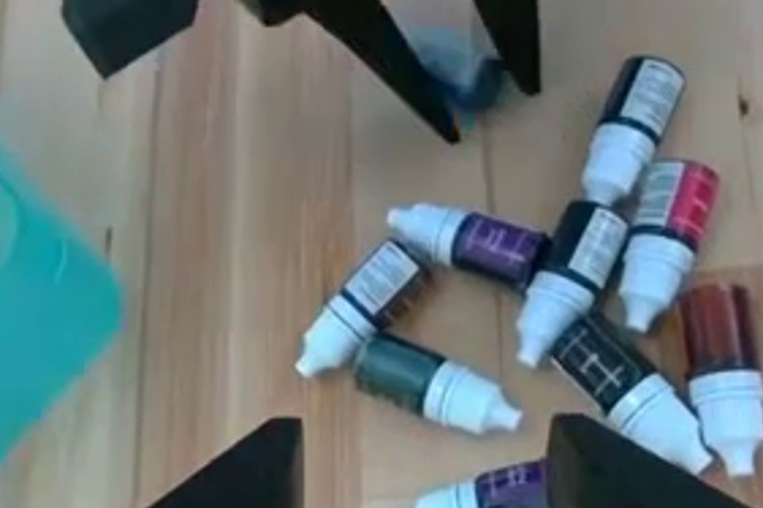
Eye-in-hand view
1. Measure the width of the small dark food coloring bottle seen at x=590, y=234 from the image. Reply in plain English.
Roughly 17 millimeters.
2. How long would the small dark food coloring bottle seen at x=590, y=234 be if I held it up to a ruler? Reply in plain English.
Around 48 millimeters, longest side.
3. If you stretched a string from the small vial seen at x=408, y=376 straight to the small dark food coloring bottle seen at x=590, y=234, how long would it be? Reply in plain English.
I'd say 63 millimeters.
